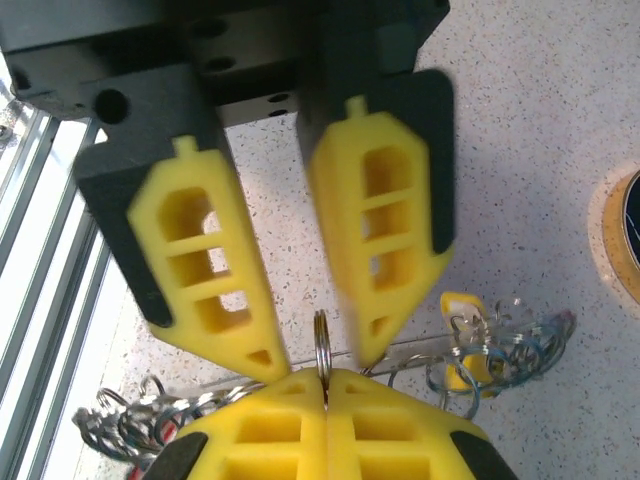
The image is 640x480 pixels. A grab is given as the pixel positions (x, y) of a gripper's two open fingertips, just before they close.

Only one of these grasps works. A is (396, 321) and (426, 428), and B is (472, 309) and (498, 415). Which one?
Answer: B

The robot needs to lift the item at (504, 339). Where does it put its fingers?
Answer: [[505, 312], [533, 397]]

